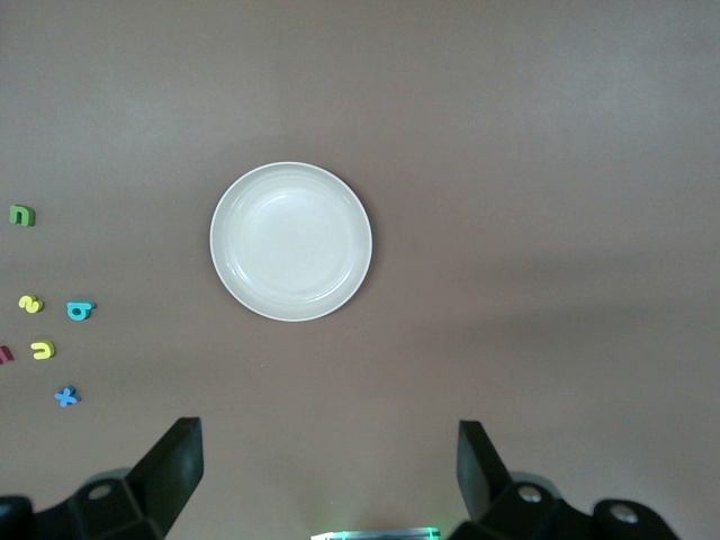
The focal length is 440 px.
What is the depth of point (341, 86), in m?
0.52
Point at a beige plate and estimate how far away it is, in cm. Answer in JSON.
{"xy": [290, 242], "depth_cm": 55.4}
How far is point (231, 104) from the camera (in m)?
0.52
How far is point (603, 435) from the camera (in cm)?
61.9
